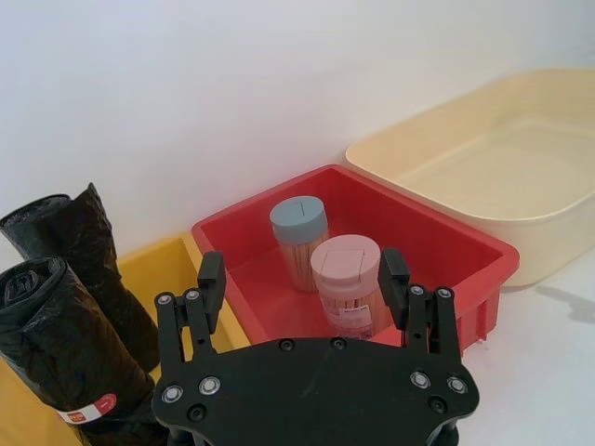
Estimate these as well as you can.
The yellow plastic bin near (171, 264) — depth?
Maybe 37.6 centimeters.

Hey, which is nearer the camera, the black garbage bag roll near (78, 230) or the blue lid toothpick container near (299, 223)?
the black garbage bag roll

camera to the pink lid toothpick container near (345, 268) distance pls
Roughly 25.1 centimeters.

